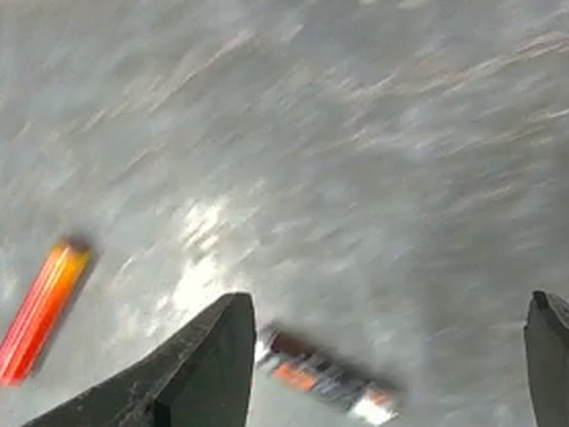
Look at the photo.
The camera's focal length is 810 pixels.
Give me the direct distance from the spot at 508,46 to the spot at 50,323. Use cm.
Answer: 14.9cm
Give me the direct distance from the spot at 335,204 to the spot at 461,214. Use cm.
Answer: 3.5cm
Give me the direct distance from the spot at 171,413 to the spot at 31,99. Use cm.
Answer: 16.6cm
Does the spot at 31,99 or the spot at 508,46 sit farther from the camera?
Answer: the spot at 31,99
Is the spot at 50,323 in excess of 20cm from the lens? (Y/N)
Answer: Y
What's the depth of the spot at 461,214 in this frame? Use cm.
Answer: 21.4cm
